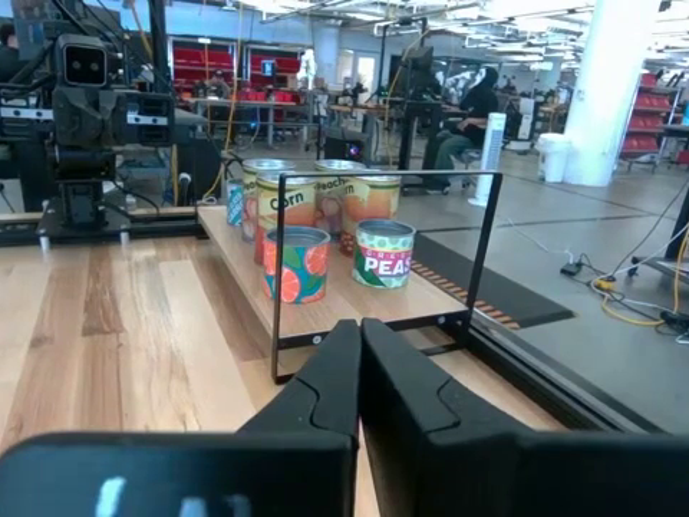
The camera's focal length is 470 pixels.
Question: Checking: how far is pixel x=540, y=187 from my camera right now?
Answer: 5.40 m

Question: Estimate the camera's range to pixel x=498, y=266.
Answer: 3.26 m

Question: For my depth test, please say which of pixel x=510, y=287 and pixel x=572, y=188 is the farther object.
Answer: pixel x=572, y=188

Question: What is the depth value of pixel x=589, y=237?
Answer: 3.98 m

